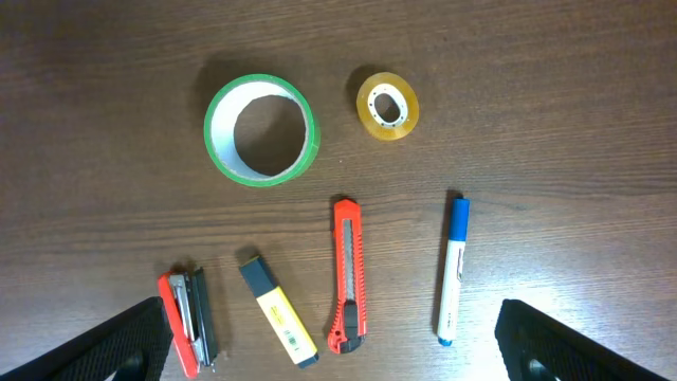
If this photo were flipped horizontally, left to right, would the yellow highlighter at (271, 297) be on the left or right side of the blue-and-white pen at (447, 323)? Right
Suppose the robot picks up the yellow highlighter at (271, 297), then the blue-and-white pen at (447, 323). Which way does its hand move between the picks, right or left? Right
